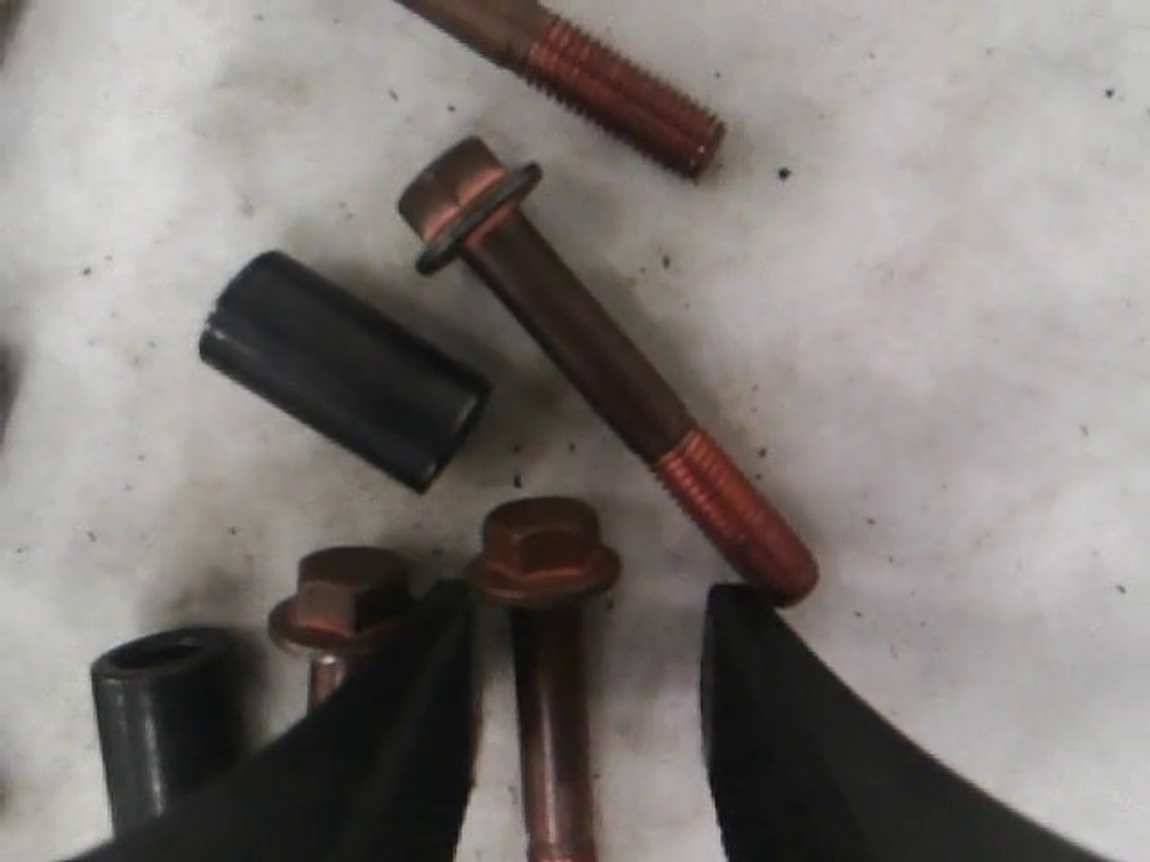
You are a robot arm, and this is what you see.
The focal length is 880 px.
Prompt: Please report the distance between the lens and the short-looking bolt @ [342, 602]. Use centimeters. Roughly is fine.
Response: 11

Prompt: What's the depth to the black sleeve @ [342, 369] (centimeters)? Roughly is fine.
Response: 11

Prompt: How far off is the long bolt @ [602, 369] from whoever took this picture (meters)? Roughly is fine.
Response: 0.12

